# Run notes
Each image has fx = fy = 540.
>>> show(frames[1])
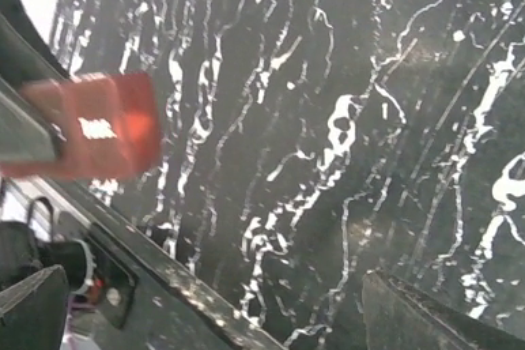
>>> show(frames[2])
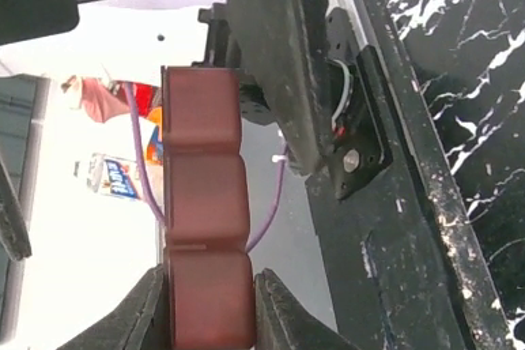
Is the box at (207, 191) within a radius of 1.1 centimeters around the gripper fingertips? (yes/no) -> no
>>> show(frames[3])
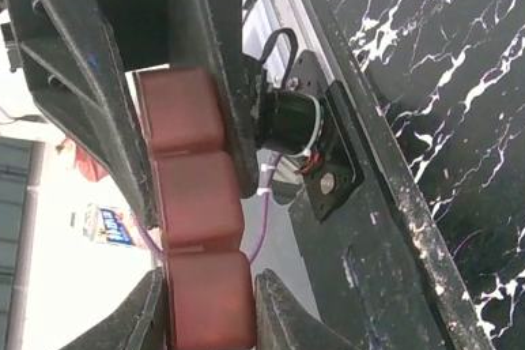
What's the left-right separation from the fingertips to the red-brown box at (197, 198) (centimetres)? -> 0.4 centimeters left
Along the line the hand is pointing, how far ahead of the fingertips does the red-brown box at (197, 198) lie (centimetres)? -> roughly 1.2 centimeters
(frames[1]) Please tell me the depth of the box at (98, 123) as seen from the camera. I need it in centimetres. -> roughly 20.2 centimeters
